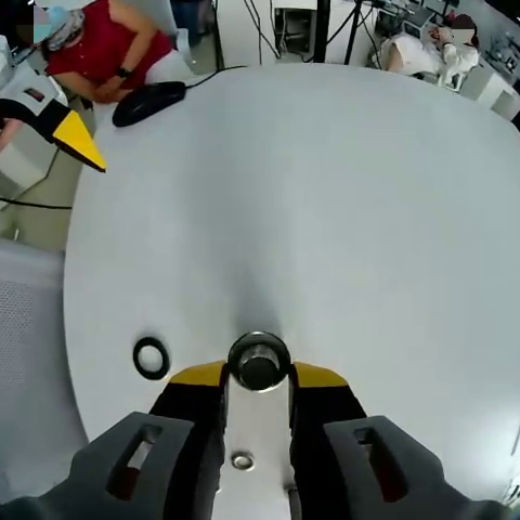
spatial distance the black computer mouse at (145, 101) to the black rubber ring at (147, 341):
28.9 cm
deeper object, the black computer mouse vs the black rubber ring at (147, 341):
the black computer mouse
